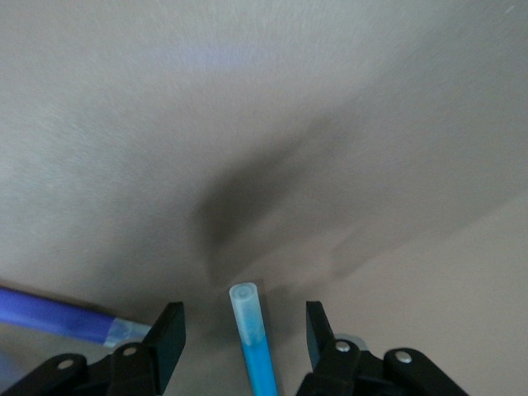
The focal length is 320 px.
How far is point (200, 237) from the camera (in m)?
0.167
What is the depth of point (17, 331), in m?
0.188
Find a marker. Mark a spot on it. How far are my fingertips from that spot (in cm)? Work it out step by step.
Where the fingertips would meet: pixel (244, 315), depth ≈ 16.4 cm
Marker: pixel (254, 341), depth ≈ 18.3 cm
Ahead = object depth - fingertip depth = 18.3 - 16.4 = 1.9 cm
Right of the fingertips ≈ 0.4 cm
Down from the fingertips ≈ 2.2 cm
Total distance = √(ahead² + right² + down²) = √(1.9² + 0.4² + 2.2²) = 2.9 cm
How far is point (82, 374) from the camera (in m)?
0.103
